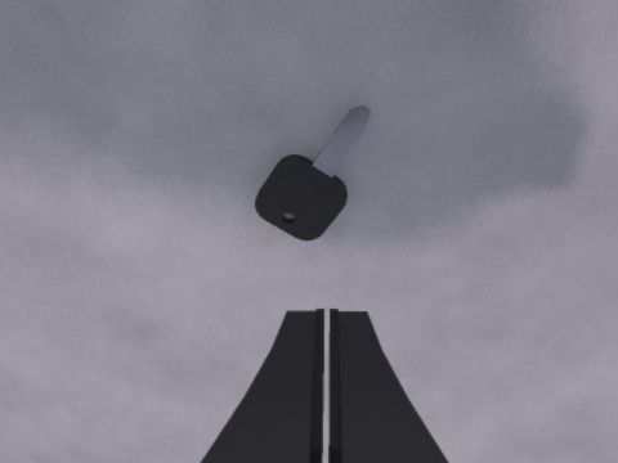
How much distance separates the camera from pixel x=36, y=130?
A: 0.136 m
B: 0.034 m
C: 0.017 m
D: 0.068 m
A
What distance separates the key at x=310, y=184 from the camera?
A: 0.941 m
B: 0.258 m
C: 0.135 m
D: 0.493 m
C
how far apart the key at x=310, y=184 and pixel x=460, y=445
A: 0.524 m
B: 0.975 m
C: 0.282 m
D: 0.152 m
D
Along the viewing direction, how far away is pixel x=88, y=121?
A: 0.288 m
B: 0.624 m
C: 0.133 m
C
